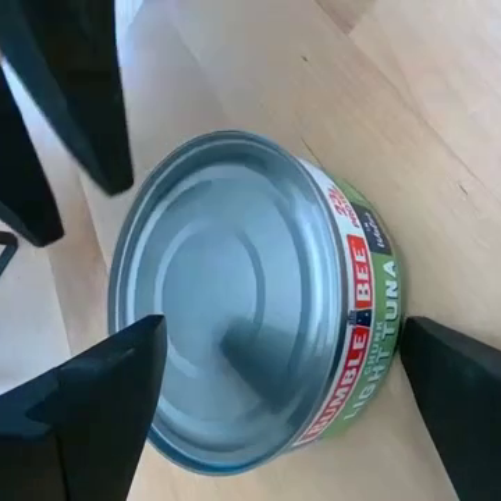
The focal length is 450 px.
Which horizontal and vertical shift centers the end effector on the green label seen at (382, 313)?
1.8 cm to the right and 1.1 cm up.

